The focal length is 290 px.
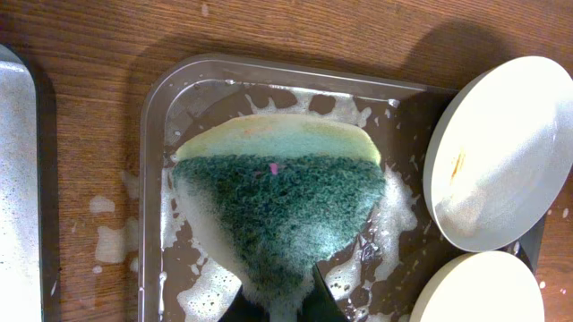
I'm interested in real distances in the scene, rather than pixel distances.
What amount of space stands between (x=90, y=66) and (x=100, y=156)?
0.057 metres

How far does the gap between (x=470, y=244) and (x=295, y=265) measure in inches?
11.34

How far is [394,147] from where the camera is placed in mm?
260

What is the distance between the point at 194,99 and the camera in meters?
0.200

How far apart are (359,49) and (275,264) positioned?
21.2 centimetres

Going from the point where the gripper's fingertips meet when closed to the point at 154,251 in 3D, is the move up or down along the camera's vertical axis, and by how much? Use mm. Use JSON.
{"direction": "down", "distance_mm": 29}

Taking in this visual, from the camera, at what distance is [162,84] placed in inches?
7.16

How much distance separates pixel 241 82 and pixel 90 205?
13.1 cm

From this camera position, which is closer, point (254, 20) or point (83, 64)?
point (83, 64)

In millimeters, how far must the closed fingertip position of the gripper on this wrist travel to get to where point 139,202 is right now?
131

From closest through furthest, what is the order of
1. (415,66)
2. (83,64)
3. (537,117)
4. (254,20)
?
1. (83,64)
2. (254,20)
3. (415,66)
4. (537,117)

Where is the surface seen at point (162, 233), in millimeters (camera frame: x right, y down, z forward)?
(-88, 51, 205)

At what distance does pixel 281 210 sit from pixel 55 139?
17.5cm

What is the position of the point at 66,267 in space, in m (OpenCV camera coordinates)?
(-0.147, 0.071, 0.191)

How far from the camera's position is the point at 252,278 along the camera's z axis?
7.2 centimetres

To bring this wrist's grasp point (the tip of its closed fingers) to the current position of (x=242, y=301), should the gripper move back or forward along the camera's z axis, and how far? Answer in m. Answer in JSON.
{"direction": "back", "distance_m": 0.034}

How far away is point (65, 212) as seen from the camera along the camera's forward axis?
0.612 ft

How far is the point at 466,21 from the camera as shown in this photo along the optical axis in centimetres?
27.2

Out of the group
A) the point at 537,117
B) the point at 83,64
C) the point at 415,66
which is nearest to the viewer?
the point at 83,64

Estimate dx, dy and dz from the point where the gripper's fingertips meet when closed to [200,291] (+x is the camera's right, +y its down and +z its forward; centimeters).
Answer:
(-6.5, 6.5, 12.5)

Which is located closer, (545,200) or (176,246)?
(176,246)

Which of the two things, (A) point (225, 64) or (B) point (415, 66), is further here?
(B) point (415, 66)

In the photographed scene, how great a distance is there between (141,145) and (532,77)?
34.0 centimetres

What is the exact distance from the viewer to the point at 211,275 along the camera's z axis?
0.221 metres

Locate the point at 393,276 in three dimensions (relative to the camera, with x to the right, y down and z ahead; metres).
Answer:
(0.104, 0.112, 0.282)

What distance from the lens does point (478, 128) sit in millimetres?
274

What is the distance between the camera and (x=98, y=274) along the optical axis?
19.8 cm
